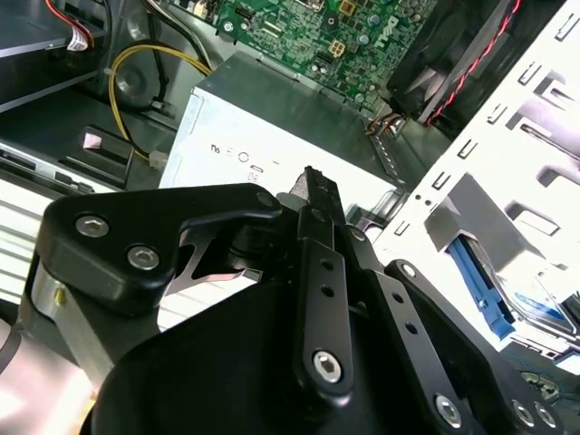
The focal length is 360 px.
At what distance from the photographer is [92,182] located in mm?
219

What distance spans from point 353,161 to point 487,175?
9.15 inches

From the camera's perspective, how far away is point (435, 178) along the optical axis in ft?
0.668

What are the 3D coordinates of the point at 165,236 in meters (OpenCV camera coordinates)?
(-0.029, 0.005, 0.084)

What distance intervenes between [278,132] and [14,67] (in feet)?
0.566

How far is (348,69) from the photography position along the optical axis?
318 millimetres

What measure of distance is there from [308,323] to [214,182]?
0.546 ft

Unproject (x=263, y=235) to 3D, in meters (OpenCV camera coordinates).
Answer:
(-0.008, 0.006, 0.113)

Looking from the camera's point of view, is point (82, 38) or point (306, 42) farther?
point (306, 42)

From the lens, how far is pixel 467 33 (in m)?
0.193

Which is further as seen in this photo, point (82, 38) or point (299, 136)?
point (82, 38)

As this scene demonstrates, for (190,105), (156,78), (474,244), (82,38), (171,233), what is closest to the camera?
(171,233)

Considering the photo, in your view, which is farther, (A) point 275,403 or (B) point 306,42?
(B) point 306,42

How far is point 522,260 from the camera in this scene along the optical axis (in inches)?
10.40

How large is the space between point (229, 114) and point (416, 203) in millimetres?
120

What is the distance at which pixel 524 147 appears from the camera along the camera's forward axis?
0.361 m

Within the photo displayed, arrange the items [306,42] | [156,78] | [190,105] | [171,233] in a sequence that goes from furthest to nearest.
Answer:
[156,78]
[306,42]
[190,105]
[171,233]

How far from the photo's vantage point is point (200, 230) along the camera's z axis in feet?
0.319

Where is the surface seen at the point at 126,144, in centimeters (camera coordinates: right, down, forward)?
(-10.0, -4.3, 22.1)

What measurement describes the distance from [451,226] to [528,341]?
13.0 cm

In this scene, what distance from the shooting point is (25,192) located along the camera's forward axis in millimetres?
219

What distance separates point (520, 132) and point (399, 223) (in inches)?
7.89

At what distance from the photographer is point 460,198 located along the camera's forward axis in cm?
36.6
